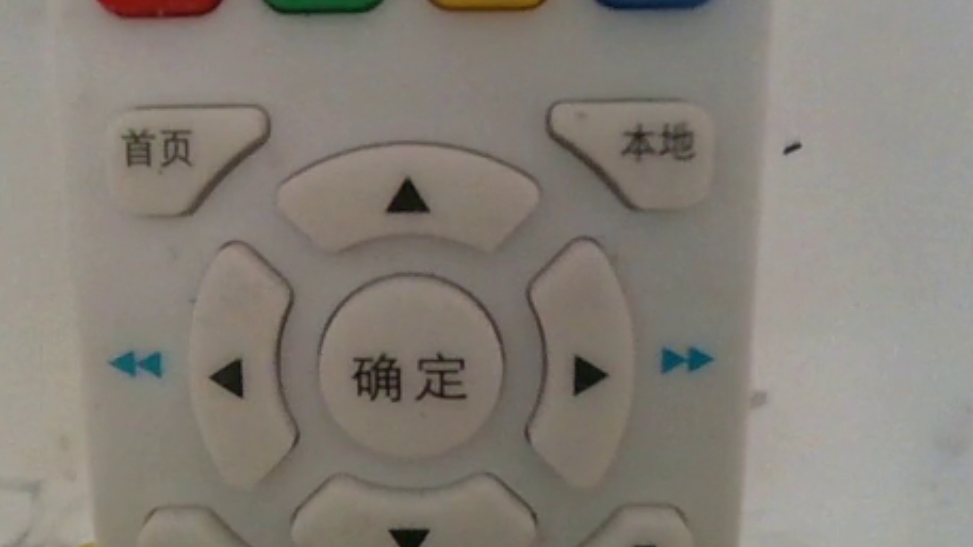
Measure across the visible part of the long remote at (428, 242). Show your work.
Physical size ≈ 4.9 cm
Edge pixels: (73, 242), (756, 242)
Size in pixels = 756 - 73 = 683 px
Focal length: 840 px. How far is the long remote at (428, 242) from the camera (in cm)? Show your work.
Distance from the camera = focal length * physical size / size in pixels = 840 * 4.9 / 683 = 6.0 cm
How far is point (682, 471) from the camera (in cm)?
6.3
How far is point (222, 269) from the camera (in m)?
0.060
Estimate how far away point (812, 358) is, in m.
0.121
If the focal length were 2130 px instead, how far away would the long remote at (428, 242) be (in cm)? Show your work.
Distance from the camera = focal length * physical size / size in pixels = 2130 * 4.9 / 683 = 15.3 cm
